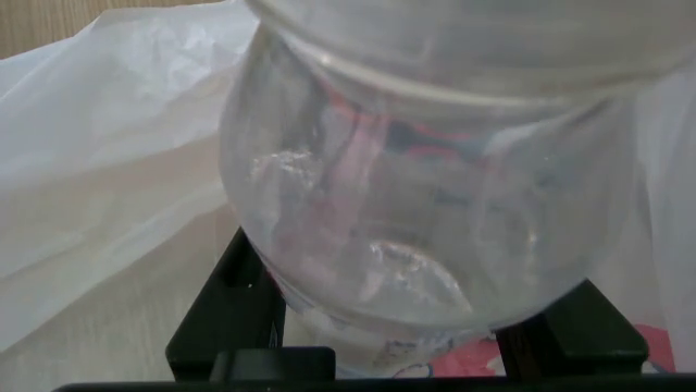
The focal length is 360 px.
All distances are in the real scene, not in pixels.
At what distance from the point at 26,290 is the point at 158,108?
125mm

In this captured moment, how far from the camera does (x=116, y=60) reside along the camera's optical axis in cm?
25.0

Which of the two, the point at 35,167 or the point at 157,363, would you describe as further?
the point at 35,167

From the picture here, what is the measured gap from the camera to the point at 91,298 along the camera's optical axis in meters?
0.182

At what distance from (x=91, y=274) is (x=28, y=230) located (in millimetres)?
50

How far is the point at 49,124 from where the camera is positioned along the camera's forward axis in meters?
0.227

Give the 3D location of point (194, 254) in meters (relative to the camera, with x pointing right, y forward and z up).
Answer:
(-0.082, 0.187, -0.032)

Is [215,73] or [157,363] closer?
[157,363]

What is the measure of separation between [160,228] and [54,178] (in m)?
0.079

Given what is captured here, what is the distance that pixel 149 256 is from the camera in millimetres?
190

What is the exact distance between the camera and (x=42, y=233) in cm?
19.6

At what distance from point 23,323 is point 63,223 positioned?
2.11 inches

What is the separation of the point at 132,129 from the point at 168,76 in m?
0.045

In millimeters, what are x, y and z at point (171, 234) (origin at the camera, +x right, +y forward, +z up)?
(-98, 195, -22)

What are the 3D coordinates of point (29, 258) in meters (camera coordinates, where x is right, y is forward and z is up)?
(-0.173, 0.190, -0.035)

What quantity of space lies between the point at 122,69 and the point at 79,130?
0.053 metres

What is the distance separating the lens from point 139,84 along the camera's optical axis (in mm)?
241

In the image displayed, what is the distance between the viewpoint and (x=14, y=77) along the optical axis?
24.3 cm

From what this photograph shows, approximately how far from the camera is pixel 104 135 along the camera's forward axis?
0.733ft

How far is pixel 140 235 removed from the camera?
0.195m

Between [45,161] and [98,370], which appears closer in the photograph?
[98,370]
